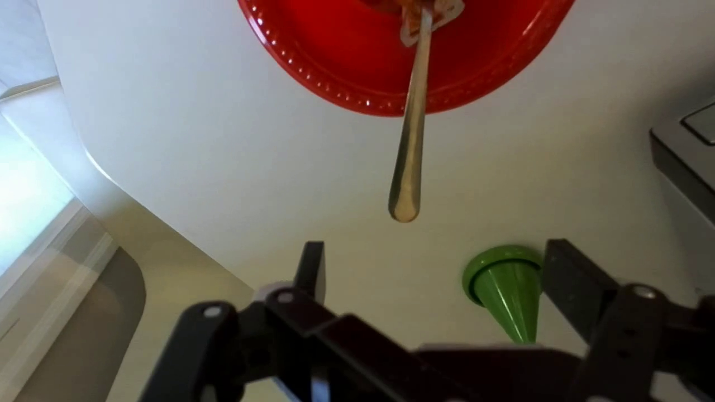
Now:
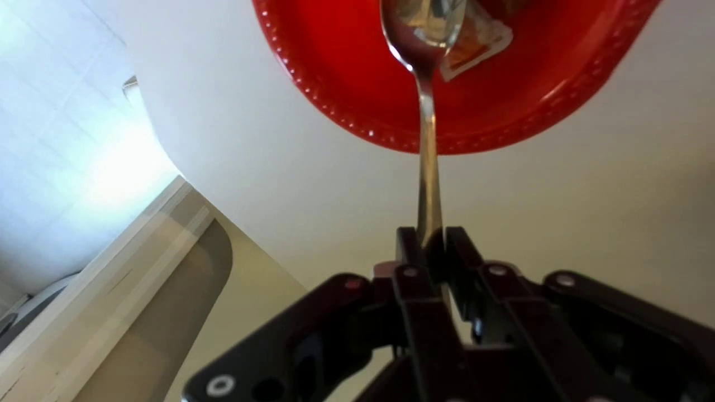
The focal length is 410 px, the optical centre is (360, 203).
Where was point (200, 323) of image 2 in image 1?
[112, 369]
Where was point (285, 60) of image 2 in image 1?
[257, 24]
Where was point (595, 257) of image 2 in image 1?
[534, 215]
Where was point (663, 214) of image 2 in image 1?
[587, 167]
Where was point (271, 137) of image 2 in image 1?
[220, 125]
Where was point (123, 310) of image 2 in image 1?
[10, 368]
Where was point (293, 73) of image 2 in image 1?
[266, 38]
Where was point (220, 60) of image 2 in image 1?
[161, 40]
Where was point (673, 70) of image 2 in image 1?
[592, 36]
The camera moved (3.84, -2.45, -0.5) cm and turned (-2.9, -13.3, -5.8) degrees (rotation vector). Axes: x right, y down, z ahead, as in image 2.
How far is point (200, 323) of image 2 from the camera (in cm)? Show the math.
In image 1: (112, 369)
Lens distortion: small
Without the rotation = (112, 369) rotated by (2.9, 13.3, 5.8) degrees = (218, 311)
Shift in x = 218 - 200 = 18 px
Pixels from centre = 218 - 360 = -142 px
Depth = (focal length × move right - pixels from centre × move ahead) / shift = (410 × 3.84 - (-142) × (-0.5)) / 18 = (1574.4 - 71) / 18 = 1503.4 / 18 = 83.5 cm
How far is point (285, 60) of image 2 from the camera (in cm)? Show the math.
In image 1: (257, 24)
Lens distortion: small
Without the rotation = (257, 24) rotated by (2.9, 13.3, 5.8) degrees = (372, -1)
Shift in x = 372 - 285 = 87 px
Pixels from centre = 372 - 360 = 12 px
Depth = (focal length × move right - pixels from centre × move ahead) / shift = (410 × 3.84 - 12 × (-0.5)) / 87 = (1574.4 - (-6)) / 87 = 1580.4 / 87 = 18.2 cm
